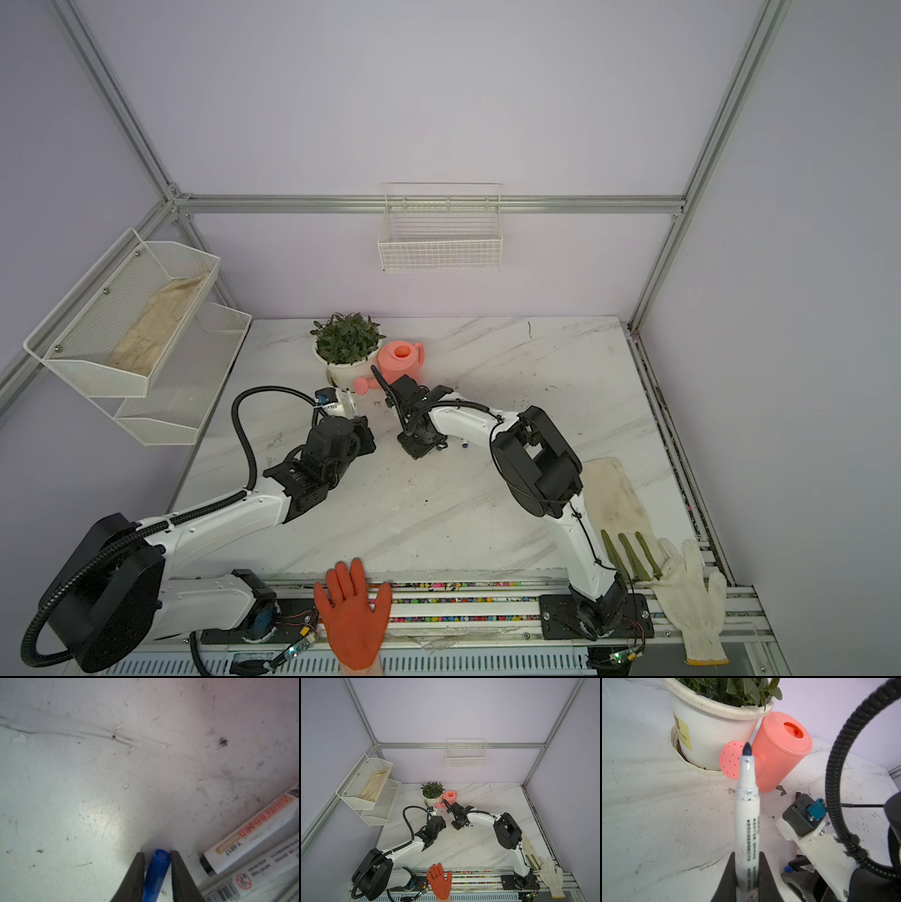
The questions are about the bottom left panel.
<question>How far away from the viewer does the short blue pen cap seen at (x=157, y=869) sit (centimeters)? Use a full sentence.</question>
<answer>The short blue pen cap seen at (x=157, y=869) has a depth from the camera of 8.8 cm.</answer>
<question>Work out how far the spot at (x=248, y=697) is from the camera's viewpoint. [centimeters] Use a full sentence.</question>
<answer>Along the camera's viewing axis, the spot at (x=248, y=697) is 7.6 cm out.</answer>
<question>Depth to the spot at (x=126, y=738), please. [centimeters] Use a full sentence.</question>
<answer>Along the camera's viewing axis, the spot at (x=126, y=738) is 8.5 cm out.</answer>
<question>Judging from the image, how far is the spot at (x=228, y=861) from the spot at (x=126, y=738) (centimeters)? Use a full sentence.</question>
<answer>Between the spot at (x=228, y=861) and the spot at (x=126, y=738), the distance is 10.4 cm.</answer>
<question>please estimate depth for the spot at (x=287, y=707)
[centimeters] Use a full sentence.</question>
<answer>The image puts the spot at (x=287, y=707) at a depth of 7.6 cm.</answer>
